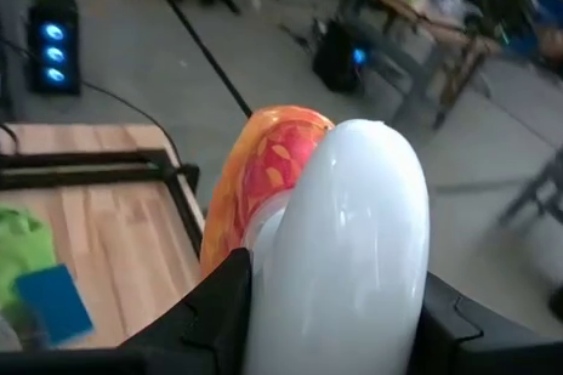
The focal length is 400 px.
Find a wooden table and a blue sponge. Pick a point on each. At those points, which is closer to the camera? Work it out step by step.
Wooden table: pixel (117, 249), depth ≈ 63.4 cm
Blue sponge: pixel (52, 305), depth ≈ 51.4 cm
Compare the depths: 51.4 < 63.4
Closer: blue sponge
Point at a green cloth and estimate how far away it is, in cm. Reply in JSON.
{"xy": [7, 249], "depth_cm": 52.8}
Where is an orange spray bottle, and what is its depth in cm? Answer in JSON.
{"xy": [261, 180], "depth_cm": 14.3}
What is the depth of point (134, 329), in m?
0.549
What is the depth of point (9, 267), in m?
0.520
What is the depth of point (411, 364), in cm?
7.8
